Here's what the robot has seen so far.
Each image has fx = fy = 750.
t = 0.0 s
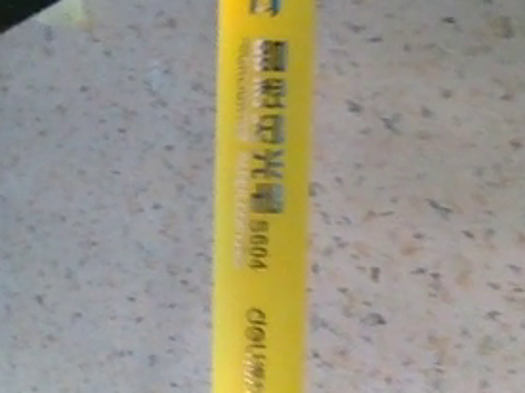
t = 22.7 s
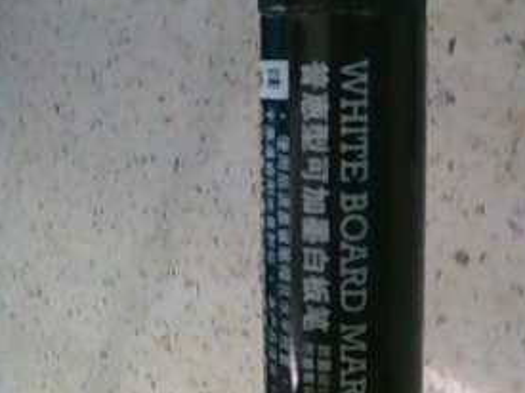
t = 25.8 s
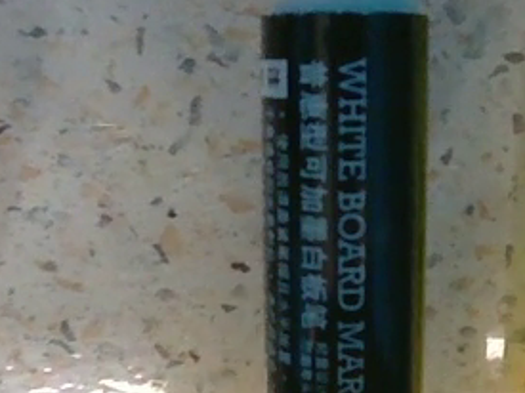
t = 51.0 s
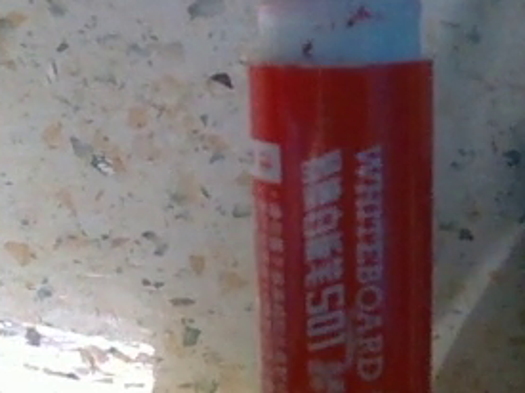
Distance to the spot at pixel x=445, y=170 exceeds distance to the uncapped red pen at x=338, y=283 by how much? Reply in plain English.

The depth offset of the spot at pixel x=445, y=170 relative to the uncapped red pen at x=338, y=283 is 0.027 metres.

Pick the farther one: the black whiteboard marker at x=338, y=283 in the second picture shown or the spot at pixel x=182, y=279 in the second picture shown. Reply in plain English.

In terms of distance to the camera, between the black whiteboard marker at x=338, y=283 in the second picture shown and the spot at pixel x=182, y=279 in the second picture shown the larger belongs to the spot at pixel x=182, y=279 in the second picture shown.

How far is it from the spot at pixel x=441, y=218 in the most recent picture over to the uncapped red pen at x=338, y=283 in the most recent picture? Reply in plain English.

The 3D distance between the spot at pixel x=441, y=218 in the most recent picture and the uncapped red pen at x=338, y=283 in the most recent picture comes to 0.033 metres.

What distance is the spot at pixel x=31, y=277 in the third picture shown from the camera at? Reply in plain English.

From where the picture was taken, the spot at pixel x=31, y=277 in the third picture shown is about 0.097 metres away.

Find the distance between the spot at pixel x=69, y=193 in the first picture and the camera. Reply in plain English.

The spot at pixel x=69, y=193 in the first picture appears at a camera distance of 0.285 metres.

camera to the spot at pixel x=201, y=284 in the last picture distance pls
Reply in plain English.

The spot at pixel x=201, y=284 in the last picture has a depth from the camera of 0.090 metres.

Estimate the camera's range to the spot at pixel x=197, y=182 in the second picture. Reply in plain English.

The spot at pixel x=197, y=182 in the second picture is at a depth of 0.234 metres.

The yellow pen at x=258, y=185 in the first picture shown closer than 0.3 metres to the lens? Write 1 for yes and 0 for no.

1

